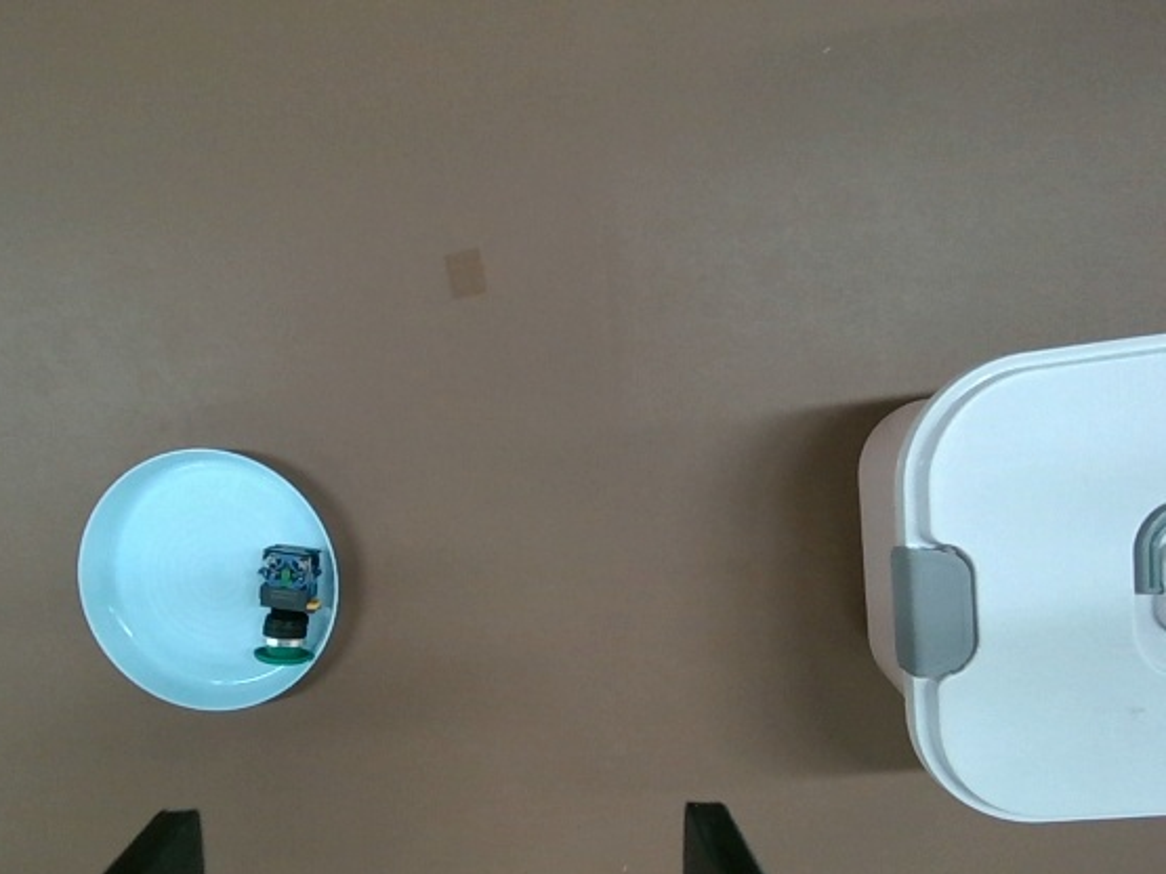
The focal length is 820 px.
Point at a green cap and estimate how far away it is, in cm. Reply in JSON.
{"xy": [288, 599], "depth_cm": 54.2}
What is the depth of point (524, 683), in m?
0.572
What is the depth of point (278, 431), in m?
0.561
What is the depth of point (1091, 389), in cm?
37.4
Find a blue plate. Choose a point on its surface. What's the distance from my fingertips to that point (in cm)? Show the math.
Where the fingertips would meet: pixel (449, 821), depth ≈ 16.4 cm
Blue plate: pixel (181, 591), depth ≈ 58.1 cm
Ahead = object depth - fingertip depth = 58.1 - 16.4 = 41.7 cm
Right of the fingertips ≈ -21.8 cm
Down from the fingertips ≈ -0.6 cm
Straight-line distance = √(ahead² + right² + down²) = √(41.7² + (-21.8)² + (-0.6)²) = 47.1 cm
